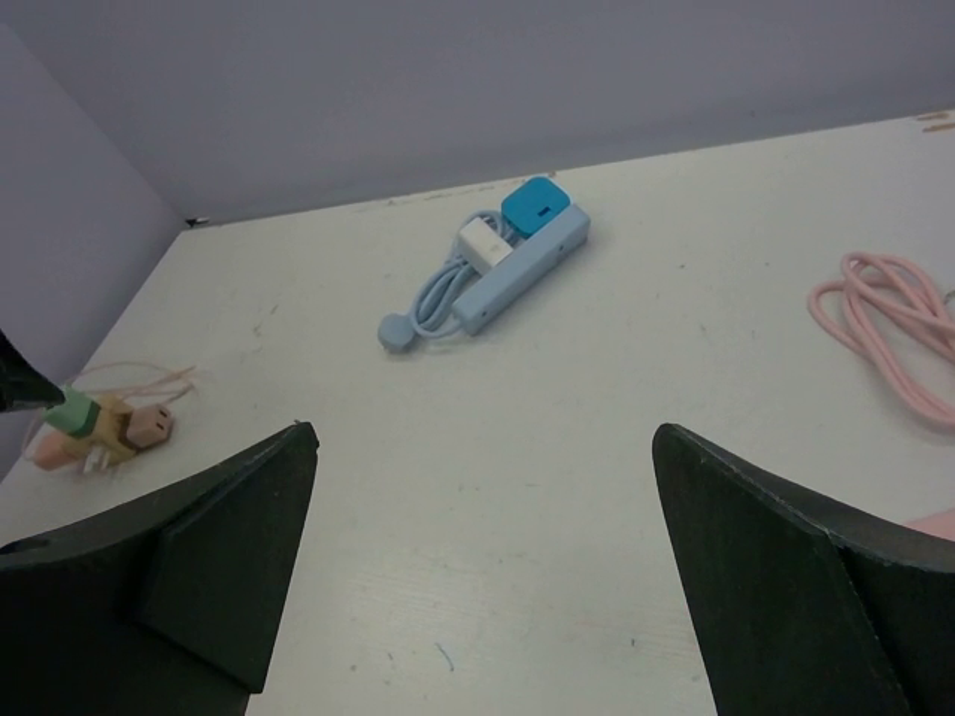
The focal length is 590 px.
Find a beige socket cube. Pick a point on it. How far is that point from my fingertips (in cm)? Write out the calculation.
Where the fingertips would meet: at (484, 438), depth ≈ 14.9 cm
Beige socket cube: at (151, 424), depth ≈ 65.0 cm
Forward = object depth - fingertip depth = 65.0 - 14.9 = 50.1 cm
Right of the fingertips ≈ -37.6 cm
Down from the fingertips ≈ 4.6 cm
Straight-line distance = √(forward² + right² + down²) = √(50.1² + (-37.6)² + 4.6²) = 62.8 cm
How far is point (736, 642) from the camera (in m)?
0.101
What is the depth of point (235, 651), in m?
0.103
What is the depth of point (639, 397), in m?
0.499
